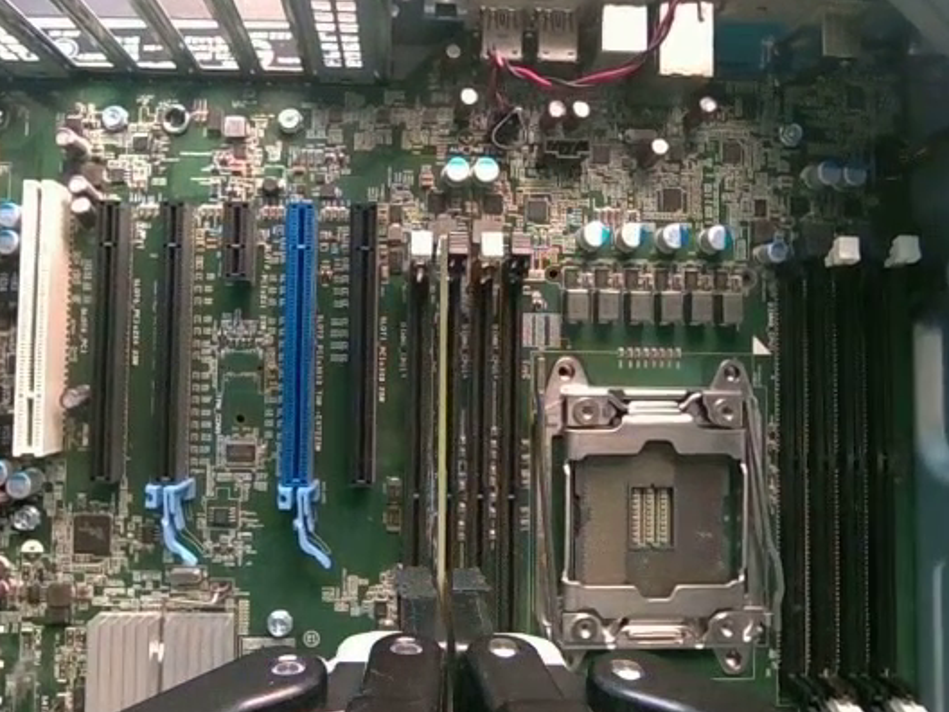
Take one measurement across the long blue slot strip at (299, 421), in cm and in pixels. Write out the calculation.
True size ≈ 10.9 cm
Opposite edges: (291, 202), (304, 550)
Size in the image = √((304 − 291)² + (550 − 202)²) = 348 px
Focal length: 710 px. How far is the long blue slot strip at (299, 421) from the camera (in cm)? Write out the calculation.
Depth = focal length × true size / size in the image = 710 × 10.9 / 348 = 22.2 cm
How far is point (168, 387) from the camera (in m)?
0.225
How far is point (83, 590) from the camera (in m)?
0.228
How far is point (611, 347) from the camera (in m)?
0.237
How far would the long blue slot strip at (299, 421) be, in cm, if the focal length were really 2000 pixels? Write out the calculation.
Depth = focal length × true size / size in the image = 2000 × 10.9 / 348 = 62.6 cm
